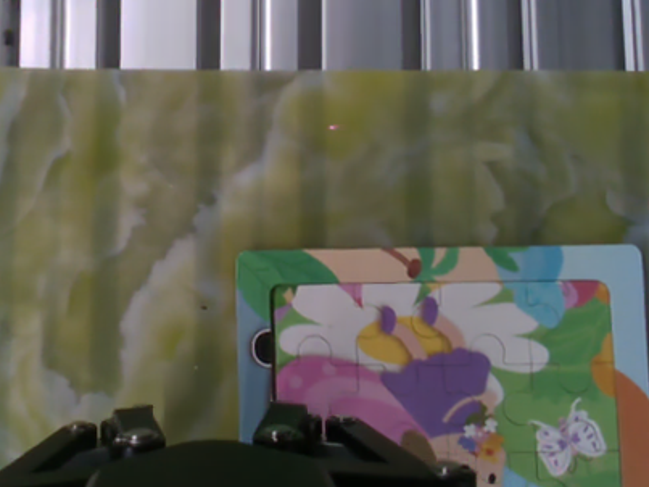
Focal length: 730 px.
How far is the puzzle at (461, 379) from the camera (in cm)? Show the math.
Physical span: about 14.5 cm
Endpoints: (240, 383), (646, 377)
Apparent span = sqrt((646 - 240)^2 + (383 - 377)^2) = 406 px
Distance from the camera = focal length * physical span / apparent span = 730 * 14.5 / 406 = 26.1 cm
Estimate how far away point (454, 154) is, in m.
0.276
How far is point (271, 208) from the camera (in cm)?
27.7
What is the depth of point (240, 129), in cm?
28.0
